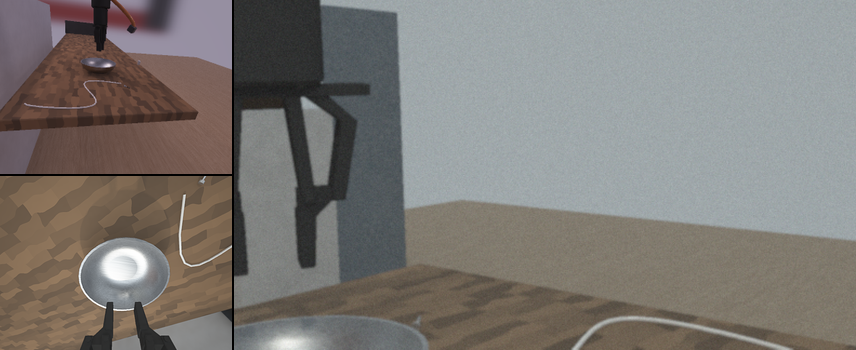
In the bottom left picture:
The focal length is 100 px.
In the real scene, the bolt at 202,180 and the surface at 1,280 are separated by 396 mm, point to point.
As far as I can tell, the bowl at 124,273 is 209 mm from the camera.
The distance between the lens and the bolt at 202,180 is 134 mm.
The estimated depth of the surface at 105,187 from the camera is 141 mm.
